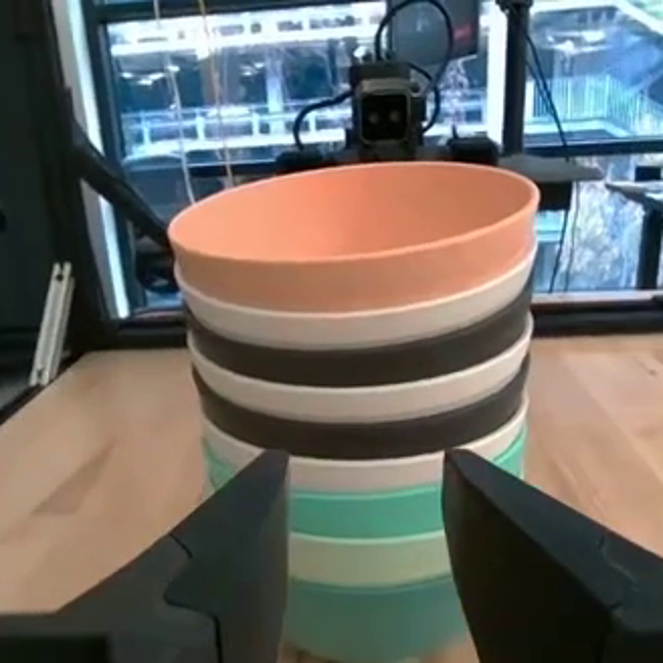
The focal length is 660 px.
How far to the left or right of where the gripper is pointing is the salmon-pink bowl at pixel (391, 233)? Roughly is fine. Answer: 3 cm right.
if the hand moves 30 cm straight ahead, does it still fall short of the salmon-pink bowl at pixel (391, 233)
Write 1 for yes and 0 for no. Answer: 0
